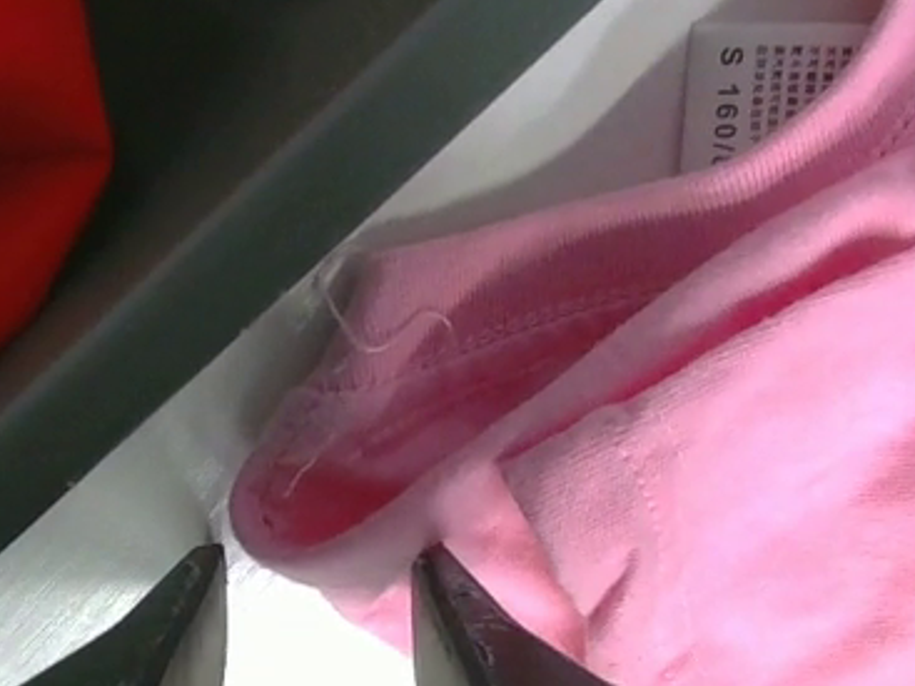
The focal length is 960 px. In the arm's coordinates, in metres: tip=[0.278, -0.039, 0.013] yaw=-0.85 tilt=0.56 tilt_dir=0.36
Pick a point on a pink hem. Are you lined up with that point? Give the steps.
Pink hem: pixel (372, 490)
Where the gripper would land: (304, 559)
Error right in the picture ≈ 0.008 m
Error up in the picture ≈ 0.015 m
Picture right, in the arm's axes = (cos(yaw), sin(yaw)) = (cos(-0.85), sin(-0.85)) = (0.660, -0.751)
Picture up, in the arm's axes = (-sin(yaw), cos(yaw)) = (0.751, 0.660)
Move = error right × picture right + error up × picture up = 0.008 × (0.660, -0.751) + 0.015 × (0.751, 0.660) = (0.017, 0.004) m
Target = tip + move = (0.278, -0.039) + (0.017, 0.004) = (0.295, -0.035) m
Length of the move = √(0.017² + 0.004²) = 0.017 m
Lined up (within 0.02 m)? 0.017 < 0.02, so yes
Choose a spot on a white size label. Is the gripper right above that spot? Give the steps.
White size label: pixel (781, 78)
Where the gripper would land: (304, 559)
Error right in the picture ≈ 0.065 m
Error up in the picture ≈ 0.069 m
Picture right, in the arm's axes = (cos(yaw), sin(yaw)) = (cos(-0.85), sin(-0.85)) = (0.660, -0.751)
Picture up, in the arm's axes = (-sin(yaw), cos(yaw)) = (0.751, 0.660)
Move = error right × picture right + error up × picture up = 0.065 × (0.660, -0.751) + 0.069 × (0.751, 0.660) = (0.095, -0.003) m
Target = tip + move = (0.278, -0.039) + (0.095, -0.003) = (0.373, -0.042) m
Length of the move = √(0.095² + (-0.003)²) = 0.095 m
Lined up (within 0.02 m)? 0.095 ≥ 0.02, so no
